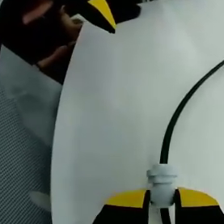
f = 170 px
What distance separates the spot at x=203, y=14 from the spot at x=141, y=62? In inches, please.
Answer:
8.4 inches
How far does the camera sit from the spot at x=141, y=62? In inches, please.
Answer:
11.2 inches
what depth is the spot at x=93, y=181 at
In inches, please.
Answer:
8.0 inches
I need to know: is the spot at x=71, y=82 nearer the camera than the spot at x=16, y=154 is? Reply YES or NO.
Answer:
NO
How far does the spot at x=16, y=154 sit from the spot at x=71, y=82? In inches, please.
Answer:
6.6 inches
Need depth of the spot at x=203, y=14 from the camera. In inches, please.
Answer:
12.3 inches
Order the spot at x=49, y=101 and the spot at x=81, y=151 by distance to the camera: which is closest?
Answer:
The spot at x=81, y=151
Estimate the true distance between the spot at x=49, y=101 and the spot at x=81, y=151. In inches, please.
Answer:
4.9 inches
